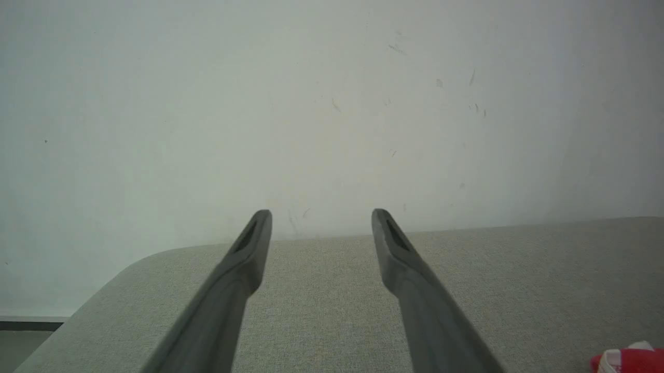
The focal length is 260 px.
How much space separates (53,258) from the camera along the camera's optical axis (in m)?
0.636

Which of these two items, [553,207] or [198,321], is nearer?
[198,321]

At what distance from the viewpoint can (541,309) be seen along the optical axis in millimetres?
269

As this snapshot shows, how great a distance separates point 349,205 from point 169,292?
0.378 metres

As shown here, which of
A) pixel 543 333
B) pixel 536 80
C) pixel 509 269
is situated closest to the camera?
pixel 543 333

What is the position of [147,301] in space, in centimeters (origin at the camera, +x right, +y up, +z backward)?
(-25.3, -16.8, -34.0)

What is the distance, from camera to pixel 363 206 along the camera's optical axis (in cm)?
59.6

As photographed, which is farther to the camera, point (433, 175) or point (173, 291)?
point (433, 175)

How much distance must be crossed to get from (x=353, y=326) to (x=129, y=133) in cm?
58.1

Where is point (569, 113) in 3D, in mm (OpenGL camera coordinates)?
(499, 140, -514)

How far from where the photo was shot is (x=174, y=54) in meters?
0.477

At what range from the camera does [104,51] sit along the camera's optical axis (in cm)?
47.2

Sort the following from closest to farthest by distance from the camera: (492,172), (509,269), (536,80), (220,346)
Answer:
(220,346) < (509,269) < (536,80) < (492,172)

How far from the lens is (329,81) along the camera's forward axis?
49.5cm

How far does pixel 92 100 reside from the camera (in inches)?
19.78

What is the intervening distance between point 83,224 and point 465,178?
3.019ft

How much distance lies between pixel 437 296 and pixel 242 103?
52.5 cm

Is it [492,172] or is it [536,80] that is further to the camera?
[492,172]

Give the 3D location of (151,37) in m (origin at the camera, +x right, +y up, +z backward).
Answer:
(-0.341, 0.271, -0.466)

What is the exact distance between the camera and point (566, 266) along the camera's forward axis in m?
0.332

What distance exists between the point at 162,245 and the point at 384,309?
59.2 cm

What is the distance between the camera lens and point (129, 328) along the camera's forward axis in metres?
0.298

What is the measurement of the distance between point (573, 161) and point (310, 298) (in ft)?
2.130
